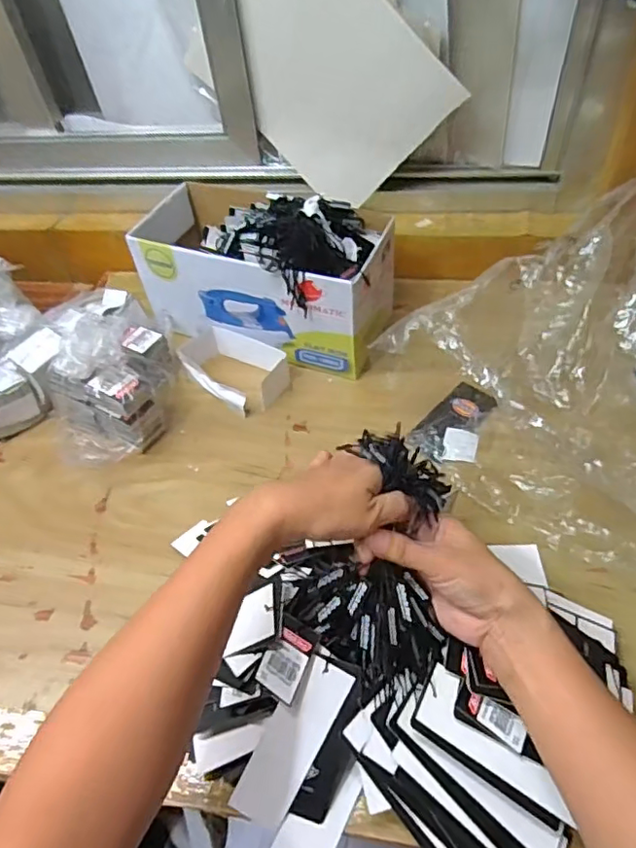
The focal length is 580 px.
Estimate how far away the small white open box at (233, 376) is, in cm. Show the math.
Opposite edges: (189, 338), (280, 396)
Physical span ≈ 12.1 cm
Apparent span = √((280 - 189)² + (396 - 338)²) = 108 px
Depth = focal length · physical span / apparent span = 580 · 12.1 / 108 = 65.0 cm
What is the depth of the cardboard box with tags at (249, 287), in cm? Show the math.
Opposite edges: (129, 252), (393, 296)
Physical span ≈ 30.5 cm
Apparent span = √((393 - 129)² + (296 - 252)²) = 268 px
Depth = focal length · physical span / apparent span = 580 · 30.5 / 268 = 66.0 cm
